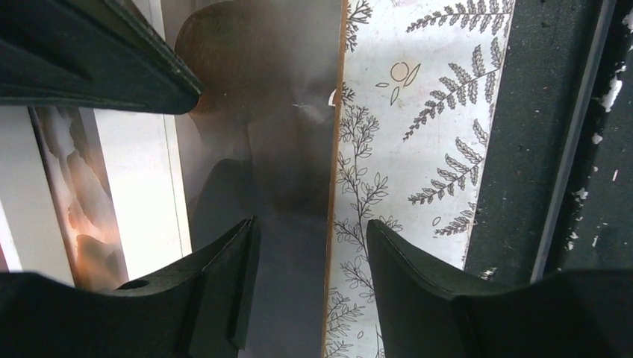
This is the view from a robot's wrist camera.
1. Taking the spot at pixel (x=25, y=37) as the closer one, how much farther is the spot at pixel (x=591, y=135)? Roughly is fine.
31 mm
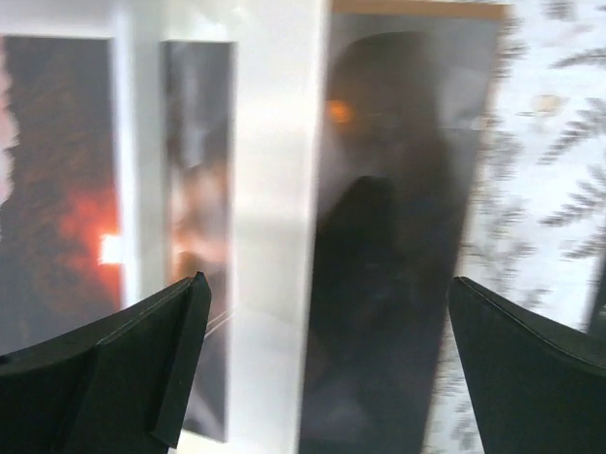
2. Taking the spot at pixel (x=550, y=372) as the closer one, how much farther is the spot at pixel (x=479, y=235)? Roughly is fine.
130 mm
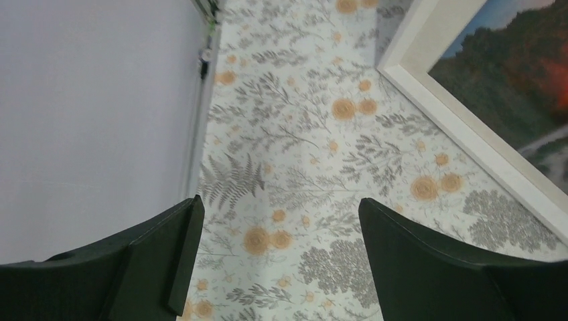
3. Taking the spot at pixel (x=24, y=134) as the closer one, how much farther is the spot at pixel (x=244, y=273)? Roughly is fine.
194 mm
